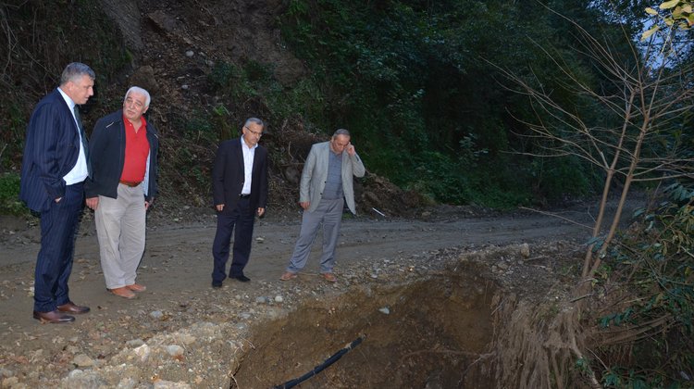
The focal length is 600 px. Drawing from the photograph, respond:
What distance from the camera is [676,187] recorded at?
625 cm

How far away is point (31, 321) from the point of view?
5.33 meters

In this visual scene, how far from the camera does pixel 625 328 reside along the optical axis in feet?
22.1

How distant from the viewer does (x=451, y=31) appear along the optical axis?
60.5 feet

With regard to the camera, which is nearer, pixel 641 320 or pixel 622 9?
pixel 641 320

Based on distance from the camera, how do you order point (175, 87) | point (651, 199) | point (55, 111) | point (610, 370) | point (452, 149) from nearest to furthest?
point (55, 111), point (610, 370), point (651, 199), point (175, 87), point (452, 149)

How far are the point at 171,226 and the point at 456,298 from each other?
463 cm

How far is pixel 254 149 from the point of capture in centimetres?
682

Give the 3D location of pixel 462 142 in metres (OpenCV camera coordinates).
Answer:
(3.50, -1.59, 18.25)

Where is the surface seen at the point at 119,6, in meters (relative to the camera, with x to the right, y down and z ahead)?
(-5.14, -4.26, 13.61)

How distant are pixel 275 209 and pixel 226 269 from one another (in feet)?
14.1

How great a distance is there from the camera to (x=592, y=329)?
680cm

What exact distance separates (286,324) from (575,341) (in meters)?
3.21

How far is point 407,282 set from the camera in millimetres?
8383

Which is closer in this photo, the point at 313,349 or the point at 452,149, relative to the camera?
the point at 313,349

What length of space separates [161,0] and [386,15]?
6472 mm

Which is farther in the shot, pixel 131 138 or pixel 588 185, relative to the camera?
pixel 588 185

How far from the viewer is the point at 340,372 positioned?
720 centimetres

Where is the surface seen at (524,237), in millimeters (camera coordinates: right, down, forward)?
(3466, 842, 11766)

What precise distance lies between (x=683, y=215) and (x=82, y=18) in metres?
10.8

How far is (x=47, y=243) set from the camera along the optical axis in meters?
5.14

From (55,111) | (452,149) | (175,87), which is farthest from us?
(452,149)

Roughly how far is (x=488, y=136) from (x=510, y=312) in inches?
500
